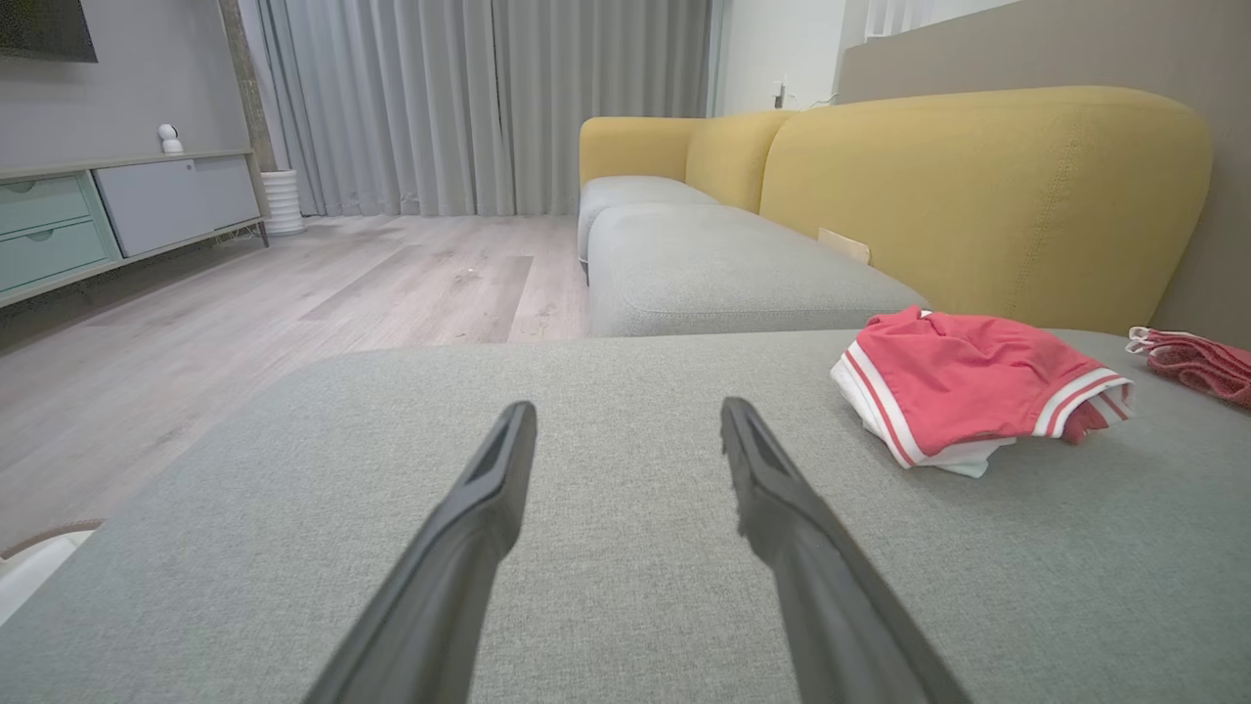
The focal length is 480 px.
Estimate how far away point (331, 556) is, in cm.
25.3
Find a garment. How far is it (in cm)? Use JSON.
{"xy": [958, 382], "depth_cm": 31.1}
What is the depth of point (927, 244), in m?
0.888
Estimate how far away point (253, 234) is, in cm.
294.0
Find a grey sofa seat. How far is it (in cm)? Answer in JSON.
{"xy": [701, 270], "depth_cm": 84.7}
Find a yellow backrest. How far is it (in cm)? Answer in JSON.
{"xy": [1018, 197], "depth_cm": 69.8}
